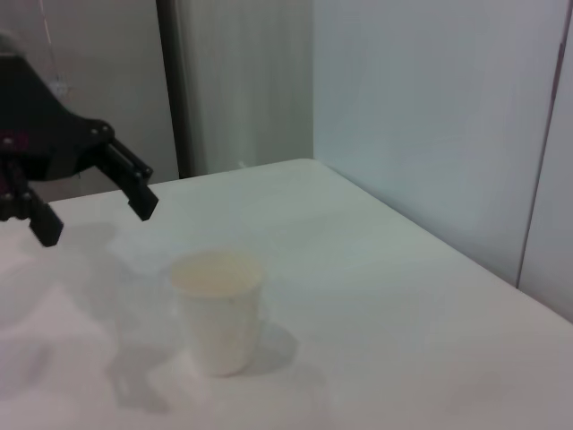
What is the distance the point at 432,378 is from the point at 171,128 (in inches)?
73.56

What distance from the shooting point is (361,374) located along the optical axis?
17.07 inches

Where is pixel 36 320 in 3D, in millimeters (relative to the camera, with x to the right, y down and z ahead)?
(-233, 94, 497)

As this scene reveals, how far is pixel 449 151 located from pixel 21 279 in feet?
1.56

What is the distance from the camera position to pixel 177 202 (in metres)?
0.73

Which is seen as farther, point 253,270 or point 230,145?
point 230,145

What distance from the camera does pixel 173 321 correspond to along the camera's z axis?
19.53 inches

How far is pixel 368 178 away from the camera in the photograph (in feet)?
2.49

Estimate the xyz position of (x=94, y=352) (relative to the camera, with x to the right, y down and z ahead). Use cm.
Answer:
(-16.6, 11.3, 45.7)

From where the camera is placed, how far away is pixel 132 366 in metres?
0.44

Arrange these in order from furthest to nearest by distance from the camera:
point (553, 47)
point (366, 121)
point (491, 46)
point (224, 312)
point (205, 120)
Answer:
1. point (205, 120)
2. point (366, 121)
3. point (491, 46)
4. point (553, 47)
5. point (224, 312)

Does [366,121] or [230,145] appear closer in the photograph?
[366,121]

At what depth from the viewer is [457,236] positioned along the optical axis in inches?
24.39

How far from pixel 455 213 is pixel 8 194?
0.46 metres

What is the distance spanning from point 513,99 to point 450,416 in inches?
11.70

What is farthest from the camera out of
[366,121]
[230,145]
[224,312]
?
[230,145]

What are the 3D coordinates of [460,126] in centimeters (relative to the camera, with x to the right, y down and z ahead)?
(18.0, -9.7, 58.4)

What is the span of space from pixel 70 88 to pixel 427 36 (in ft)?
5.19

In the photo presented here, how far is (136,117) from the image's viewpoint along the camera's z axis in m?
2.04

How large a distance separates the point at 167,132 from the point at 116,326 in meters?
1.73

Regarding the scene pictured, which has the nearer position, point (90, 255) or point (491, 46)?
point (491, 46)

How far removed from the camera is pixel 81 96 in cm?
190.2

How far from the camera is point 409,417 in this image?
0.39 metres
